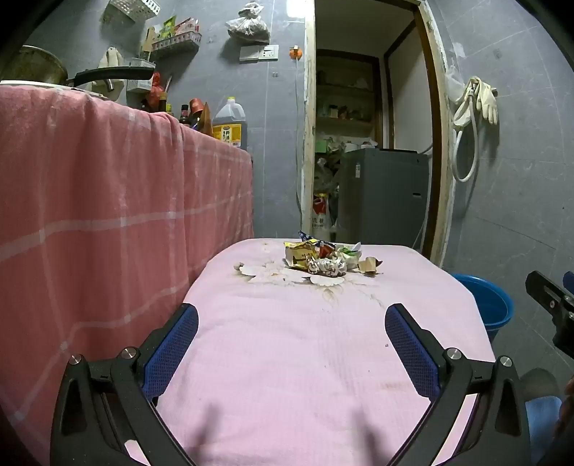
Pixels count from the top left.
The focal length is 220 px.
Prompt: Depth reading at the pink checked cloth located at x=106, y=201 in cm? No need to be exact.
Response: 15

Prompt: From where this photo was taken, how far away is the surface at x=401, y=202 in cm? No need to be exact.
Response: 128

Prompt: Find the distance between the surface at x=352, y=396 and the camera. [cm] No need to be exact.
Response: 14

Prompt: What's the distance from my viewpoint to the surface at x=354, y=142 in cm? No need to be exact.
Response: 206

